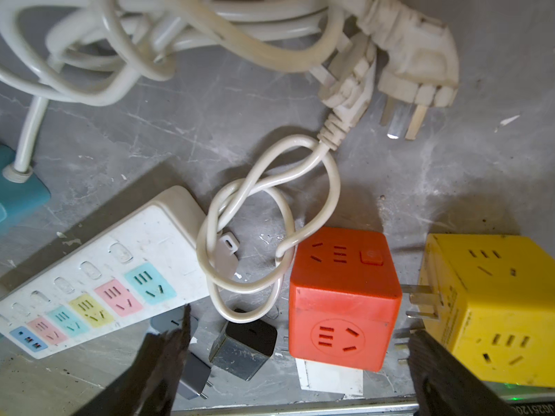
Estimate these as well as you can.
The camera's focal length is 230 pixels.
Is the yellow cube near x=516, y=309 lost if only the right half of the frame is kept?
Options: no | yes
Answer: no
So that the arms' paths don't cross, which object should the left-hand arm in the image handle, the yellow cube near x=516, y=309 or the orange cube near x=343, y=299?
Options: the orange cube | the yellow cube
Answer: the orange cube
